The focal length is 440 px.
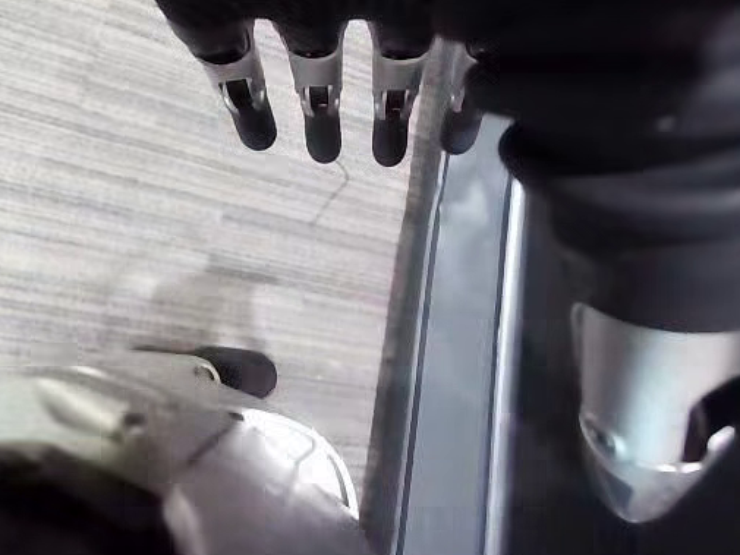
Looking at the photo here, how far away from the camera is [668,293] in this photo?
0.068 metres

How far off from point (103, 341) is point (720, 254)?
589 millimetres

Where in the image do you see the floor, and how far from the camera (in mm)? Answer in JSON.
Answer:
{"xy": [65, 192], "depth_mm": 528}

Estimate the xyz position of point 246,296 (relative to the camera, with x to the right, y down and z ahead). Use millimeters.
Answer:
(-158, 24, 574)

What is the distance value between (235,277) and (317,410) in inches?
7.99

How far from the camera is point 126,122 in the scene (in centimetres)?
55.6

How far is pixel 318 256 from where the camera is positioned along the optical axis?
1.993 feet

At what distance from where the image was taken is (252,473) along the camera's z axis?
172mm

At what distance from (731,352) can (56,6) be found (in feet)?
2.432

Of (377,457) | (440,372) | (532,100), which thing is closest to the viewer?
(532,100)

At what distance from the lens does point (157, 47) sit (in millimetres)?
577

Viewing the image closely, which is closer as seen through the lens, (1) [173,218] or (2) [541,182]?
(2) [541,182]

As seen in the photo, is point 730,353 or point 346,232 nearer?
point 730,353

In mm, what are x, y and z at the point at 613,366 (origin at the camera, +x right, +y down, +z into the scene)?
(45, 16, 82)

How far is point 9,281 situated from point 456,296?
506mm

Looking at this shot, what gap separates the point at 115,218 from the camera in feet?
1.771

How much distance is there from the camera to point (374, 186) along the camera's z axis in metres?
0.643

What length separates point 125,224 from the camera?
0.543m
